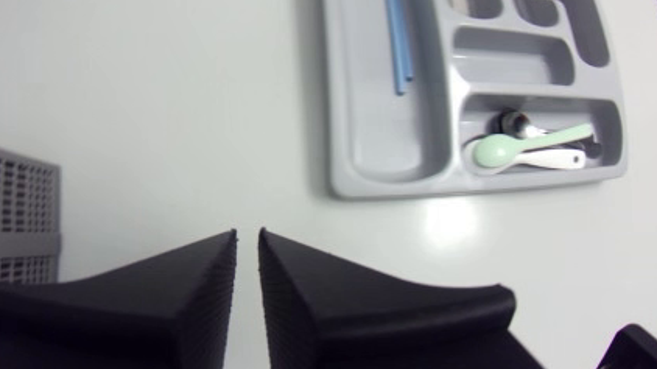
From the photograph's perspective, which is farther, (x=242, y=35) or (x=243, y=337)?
(x=242, y=35)

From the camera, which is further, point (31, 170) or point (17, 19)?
point (17, 19)

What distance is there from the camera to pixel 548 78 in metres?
0.27

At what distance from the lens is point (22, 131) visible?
25.0cm

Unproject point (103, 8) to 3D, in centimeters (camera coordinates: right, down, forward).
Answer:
(-21.8, -17.5, 26.7)

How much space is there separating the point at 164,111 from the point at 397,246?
212mm

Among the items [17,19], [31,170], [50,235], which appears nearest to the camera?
[31,170]

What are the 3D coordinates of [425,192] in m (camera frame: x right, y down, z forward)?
(0.066, 0.006, 0.233)

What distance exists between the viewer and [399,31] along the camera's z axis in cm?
26.9

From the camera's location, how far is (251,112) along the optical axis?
26.3cm

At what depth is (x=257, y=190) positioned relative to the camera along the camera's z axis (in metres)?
0.26

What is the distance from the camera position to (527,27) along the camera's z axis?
235mm

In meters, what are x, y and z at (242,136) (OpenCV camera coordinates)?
(-0.065, -0.036, 0.261)

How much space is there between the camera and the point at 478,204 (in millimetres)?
264

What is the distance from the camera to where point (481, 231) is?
0.861 ft

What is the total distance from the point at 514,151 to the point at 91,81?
0.37 m

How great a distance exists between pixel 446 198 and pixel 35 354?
26.6 cm

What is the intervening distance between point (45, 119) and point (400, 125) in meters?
0.32

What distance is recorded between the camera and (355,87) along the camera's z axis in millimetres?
267

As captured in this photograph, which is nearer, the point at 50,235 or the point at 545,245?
the point at 50,235

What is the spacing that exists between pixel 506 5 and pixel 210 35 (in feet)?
0.82

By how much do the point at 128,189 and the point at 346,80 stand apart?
0.621ft

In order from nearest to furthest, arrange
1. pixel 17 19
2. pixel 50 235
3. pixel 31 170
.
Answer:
1. pixel 31 170
2. pixel 50 235
3. pixel 17 19
